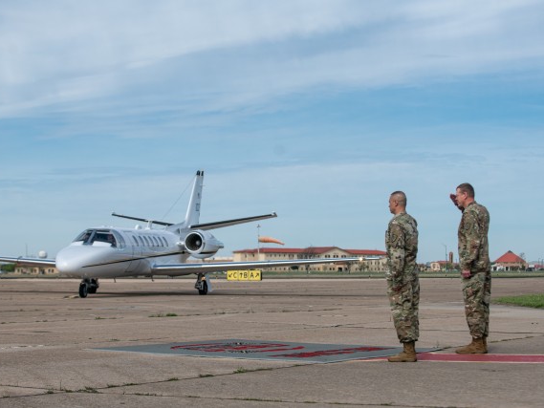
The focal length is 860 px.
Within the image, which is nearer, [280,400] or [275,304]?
[280,400]

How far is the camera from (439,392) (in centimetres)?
745

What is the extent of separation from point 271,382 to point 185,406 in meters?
1.52

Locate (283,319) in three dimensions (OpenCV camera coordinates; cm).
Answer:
(24, 238, 1764)

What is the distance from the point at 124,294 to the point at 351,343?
2240cm

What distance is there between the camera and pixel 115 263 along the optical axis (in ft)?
108

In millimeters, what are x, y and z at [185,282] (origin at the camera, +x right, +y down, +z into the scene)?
(-6354, 5790, 63148)

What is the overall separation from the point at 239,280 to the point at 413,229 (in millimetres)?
58375

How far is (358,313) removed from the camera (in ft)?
64.6

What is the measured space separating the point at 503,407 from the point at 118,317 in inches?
503

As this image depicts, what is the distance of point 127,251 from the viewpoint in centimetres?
3406

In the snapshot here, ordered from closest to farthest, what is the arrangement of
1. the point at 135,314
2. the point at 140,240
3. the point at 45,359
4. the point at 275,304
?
the point at 45,359 < the point at 135,314 < the point at 275,304 < the point at 140,240

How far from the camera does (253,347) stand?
37.6 ft

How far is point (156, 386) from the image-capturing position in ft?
25.6

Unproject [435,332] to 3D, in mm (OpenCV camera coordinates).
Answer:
(2716, 2129, 14259)

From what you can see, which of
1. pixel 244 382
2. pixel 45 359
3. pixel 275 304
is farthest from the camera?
pixel 275 304

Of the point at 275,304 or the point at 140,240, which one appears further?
the point at 140,240

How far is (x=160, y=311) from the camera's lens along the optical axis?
20938 millimetres

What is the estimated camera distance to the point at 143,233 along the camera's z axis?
36407 mm

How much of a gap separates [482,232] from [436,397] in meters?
4.03

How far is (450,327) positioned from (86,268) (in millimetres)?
18547

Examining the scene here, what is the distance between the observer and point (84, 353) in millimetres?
10676
